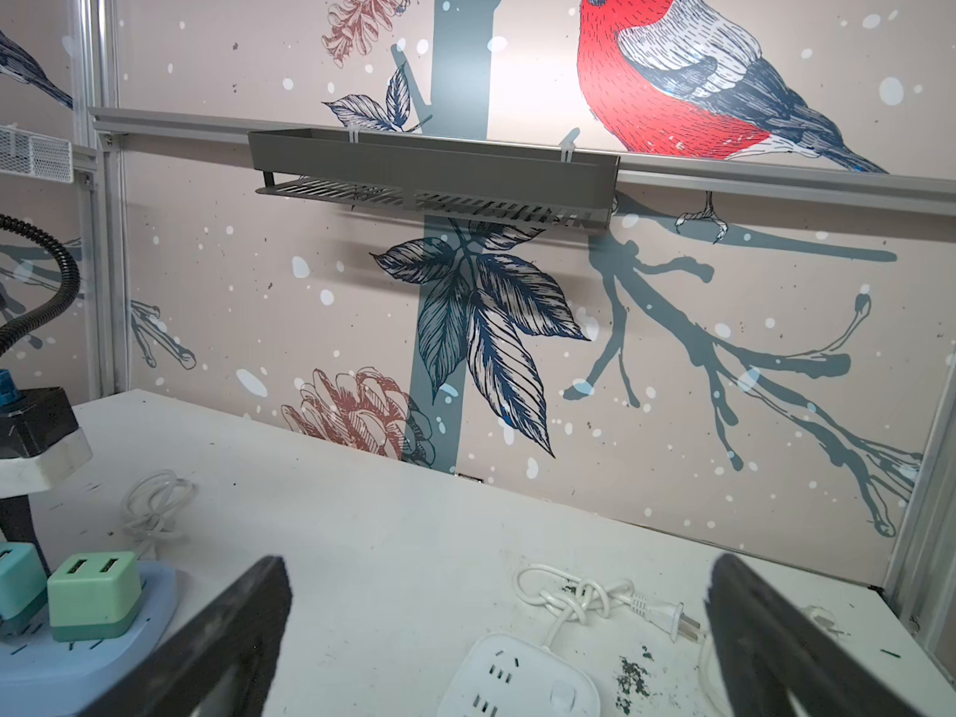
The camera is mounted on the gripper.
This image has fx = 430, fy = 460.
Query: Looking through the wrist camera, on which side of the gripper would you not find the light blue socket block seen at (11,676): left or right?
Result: Right.
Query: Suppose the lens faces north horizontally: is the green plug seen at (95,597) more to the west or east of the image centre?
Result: West.
